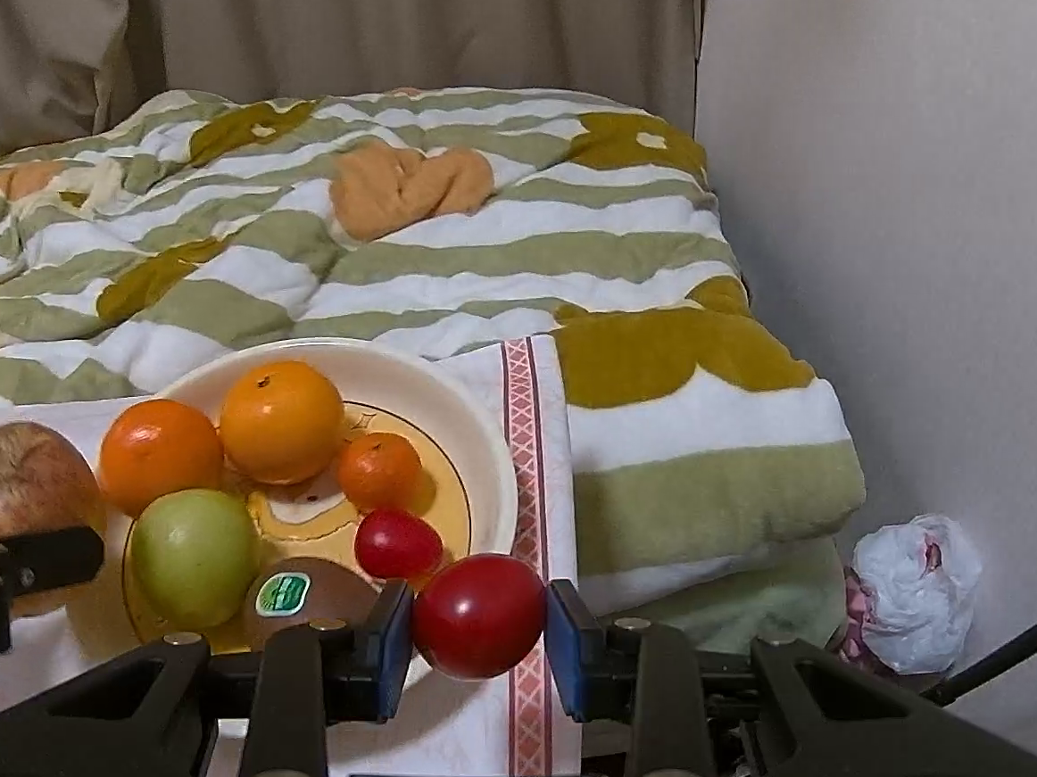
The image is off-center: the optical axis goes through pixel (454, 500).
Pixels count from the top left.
Please state where the green apple is relative to the camera as three numbers (x, y, z) in cm, using axes x forward, y left, z up. -> (23.2, 10.4, -3.9)
